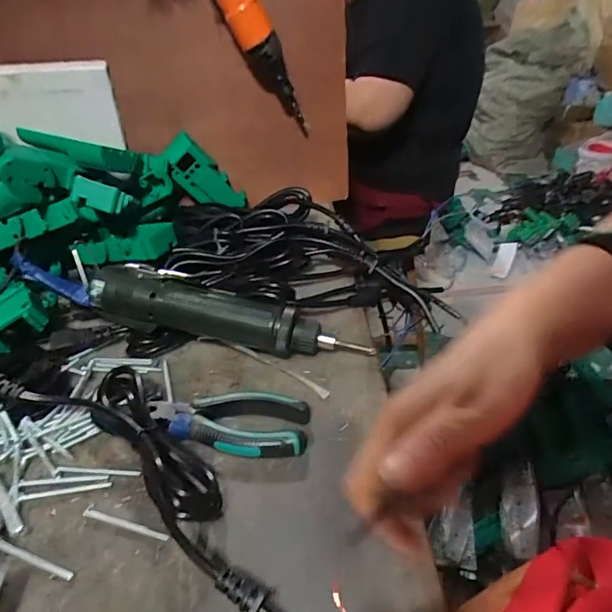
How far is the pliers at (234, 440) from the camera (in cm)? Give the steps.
Edges: (153, 419), (309, 419)
Real span across the view ≈ 11.4 cm
Apparent span = 309 - 153 = 156 px
Focal length ≈ 470 px
Depth = focal length * real span / apparent span = 470 * 11.4 / 156 = 34.3 cm
